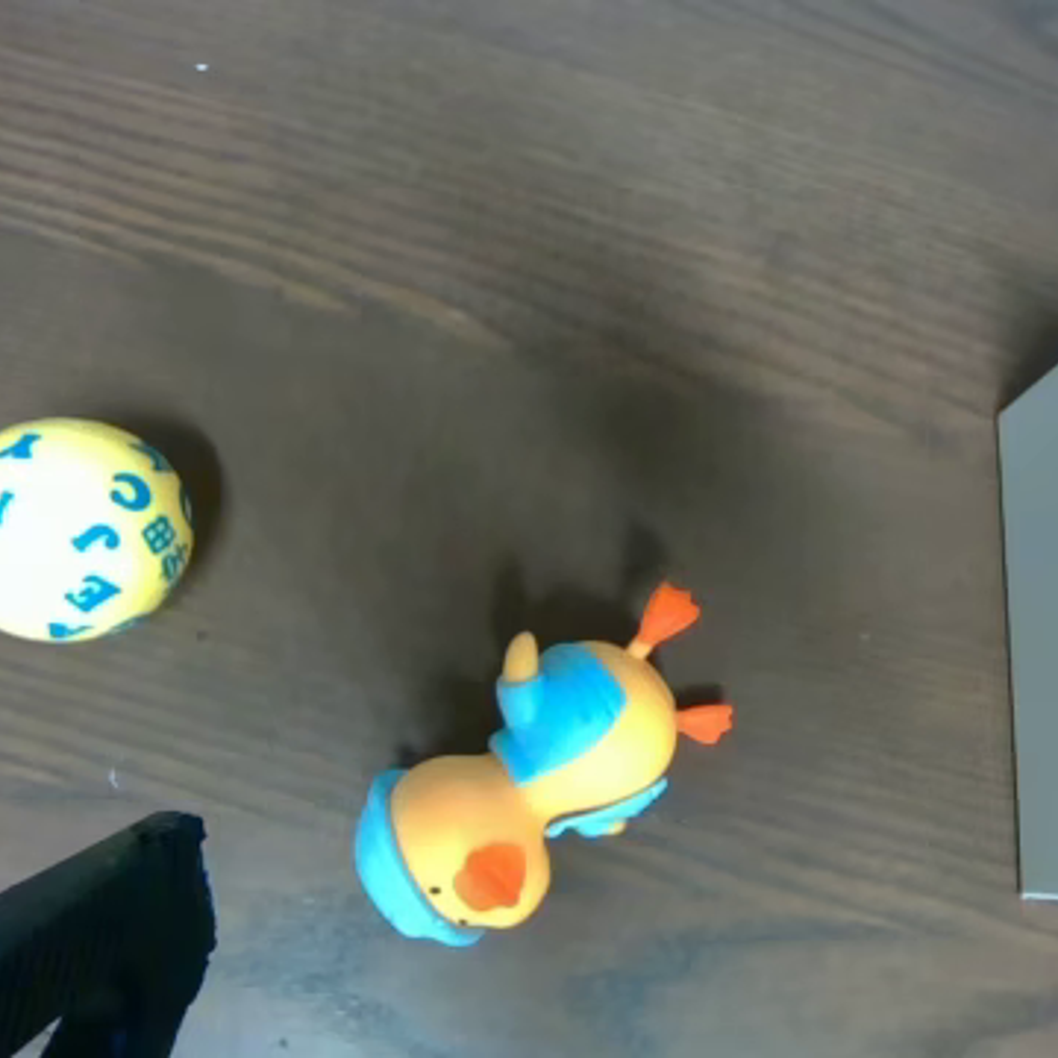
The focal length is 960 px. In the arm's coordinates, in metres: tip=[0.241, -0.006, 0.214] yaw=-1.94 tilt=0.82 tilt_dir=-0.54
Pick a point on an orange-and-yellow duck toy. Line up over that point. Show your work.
Orange-and-yellow duck toy: at (462, 812)
Spot straight below the gripper: (526, 873)
Offset right in the image ≈ -0.018 m
Offset up in the image ≈ 0.016 m
Image right, in the arm's axes = (cos(yaw), sin(yaw)) = (cos(-1.94), sin(-1.94)) = (-0.361, -0.933)
Image up, in the arm's axes = (-sin(yaw), cos(yaw)) = (0.933, -0.361)
Move = offset right * image right + offset up * image up = -0.018 * (-0.361, -0.933) + 0.016 * (0.933, -0.361) = (0.021, 0.011) m
Goal = tip + move = (0.241, -0.006) + (0.021, 0.011) = (0.262, 0.005) m
Length of the move = sqrt(0.021^2 + 0.011^2) = 0.024 m
Lined up to begin with (within 0.02 m)? 0.024 >= 0.02, so no
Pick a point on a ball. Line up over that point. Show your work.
Ball: at (60, 530)
Spot straight below the gripper: (526, 873)
Offset right in the image ≈ -0.129 m
Offset up in the image ≈ 0.084 m
Image right, in the arm's axes = (cos(yaw), sin(yaw)) = (cos(-1.94), sin(-1.94)) = (-0.361, -0.933)
Image up, in the arm's axes = (-sin(yaw), cos(yaw)) = (0.933, -0.361)
Move = offset right * image right + offset up * image up = -0.129 * (-0.361, -0.933) + 0.084 * (0.933, -0.361) = (0.125, 0.090) m
Goal = tip + move = (0.241, -0.006) + (0.125, 0.090) = (0.366, 0.084) m
Length of the move = sqrt(0.125^2 + 0.090^2) = 0.154 m
Lined up to begin with (within 0.02 m)? 0.154 >= 0.02, so no
